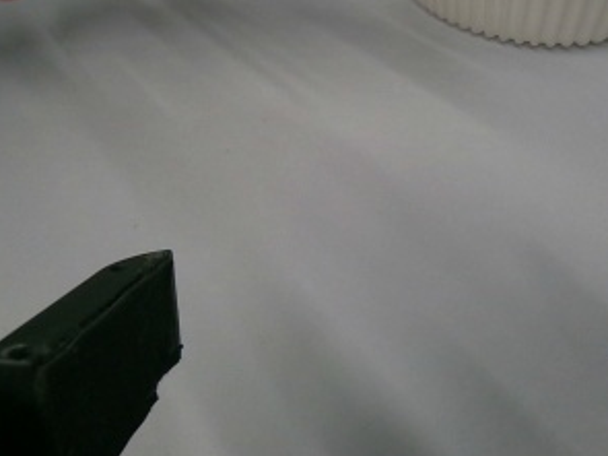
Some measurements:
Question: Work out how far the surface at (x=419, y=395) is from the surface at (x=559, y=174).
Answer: 9.9 centimetres

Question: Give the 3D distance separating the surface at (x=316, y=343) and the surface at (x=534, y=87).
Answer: 14.6 centimetres

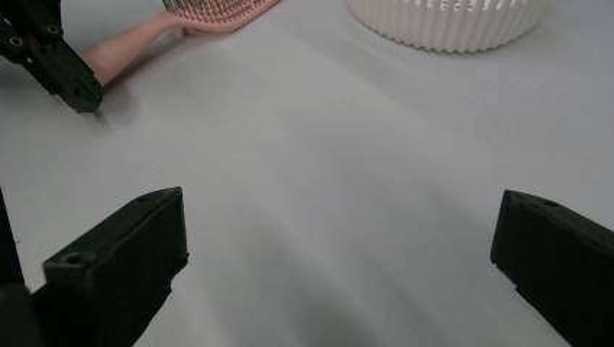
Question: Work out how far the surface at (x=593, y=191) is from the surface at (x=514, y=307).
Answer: 7.2 centimetres

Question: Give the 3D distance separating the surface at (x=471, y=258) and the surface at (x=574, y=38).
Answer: 18.0 centimetres

